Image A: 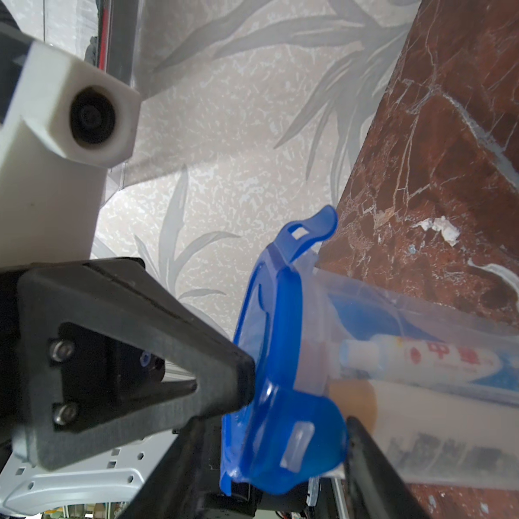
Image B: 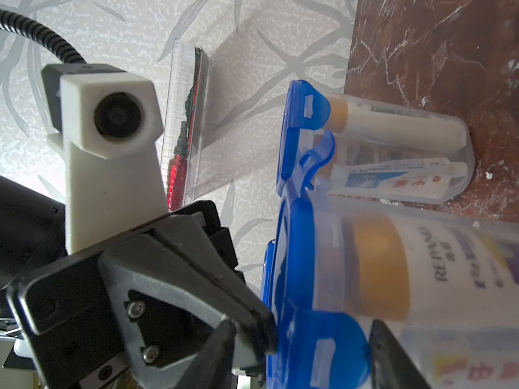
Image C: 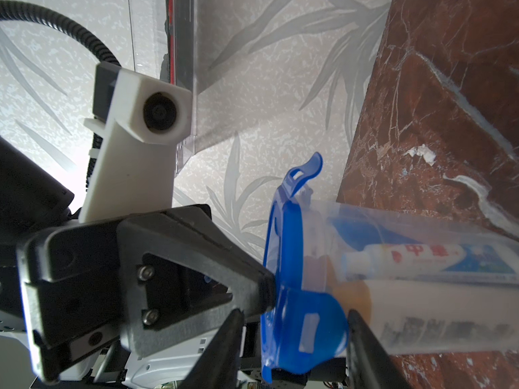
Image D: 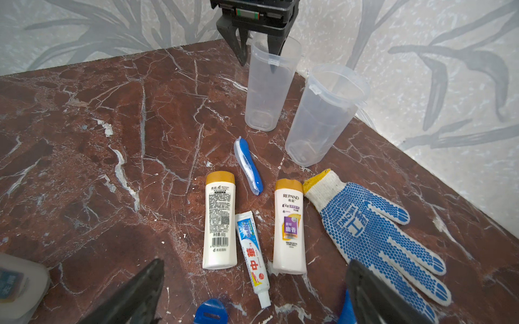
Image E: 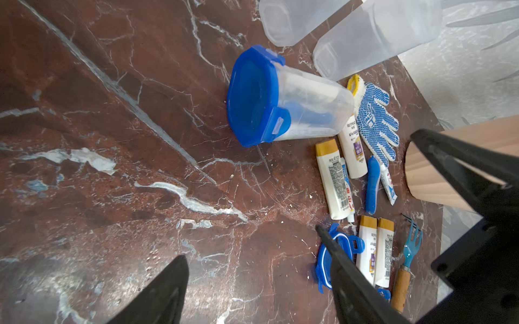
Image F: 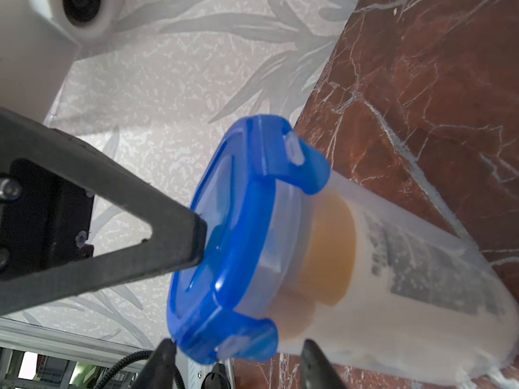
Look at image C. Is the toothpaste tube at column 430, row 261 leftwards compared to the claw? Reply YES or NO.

NO

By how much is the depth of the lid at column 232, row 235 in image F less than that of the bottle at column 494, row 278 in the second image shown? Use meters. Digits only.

0.020

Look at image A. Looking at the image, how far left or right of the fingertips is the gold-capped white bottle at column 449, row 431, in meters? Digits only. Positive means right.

0.064

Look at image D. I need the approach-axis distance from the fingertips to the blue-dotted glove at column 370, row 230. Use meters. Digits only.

0.142

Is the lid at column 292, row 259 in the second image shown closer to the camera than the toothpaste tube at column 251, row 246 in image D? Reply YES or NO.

YES

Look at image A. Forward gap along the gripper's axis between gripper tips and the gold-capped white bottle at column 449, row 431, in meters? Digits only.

0.006

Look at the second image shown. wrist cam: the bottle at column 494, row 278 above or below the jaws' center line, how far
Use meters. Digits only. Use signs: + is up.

0.006

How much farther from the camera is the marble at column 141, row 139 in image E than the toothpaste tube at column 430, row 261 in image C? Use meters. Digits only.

0.057

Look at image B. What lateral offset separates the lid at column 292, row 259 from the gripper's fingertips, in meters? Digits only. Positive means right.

-0.003

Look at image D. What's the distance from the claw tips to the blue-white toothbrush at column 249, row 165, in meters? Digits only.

0.207

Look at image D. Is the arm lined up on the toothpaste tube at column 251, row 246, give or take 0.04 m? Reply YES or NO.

NO

